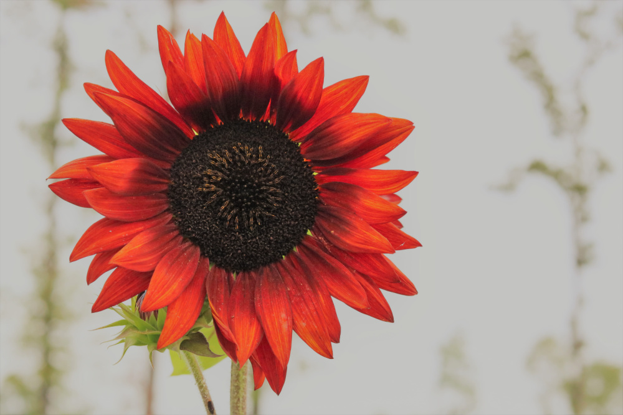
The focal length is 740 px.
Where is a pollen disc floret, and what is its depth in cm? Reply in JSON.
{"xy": [242, 194], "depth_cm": 29.2}
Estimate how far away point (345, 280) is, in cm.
29.2
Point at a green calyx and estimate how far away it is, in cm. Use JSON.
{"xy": [153, 330], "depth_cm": 29.3}
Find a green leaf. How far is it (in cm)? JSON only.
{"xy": [197, 345], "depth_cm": 28.6}
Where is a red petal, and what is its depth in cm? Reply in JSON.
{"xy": [368, 178], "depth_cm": 29.9}
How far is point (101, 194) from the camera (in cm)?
27.8
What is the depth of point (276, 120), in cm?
30.6
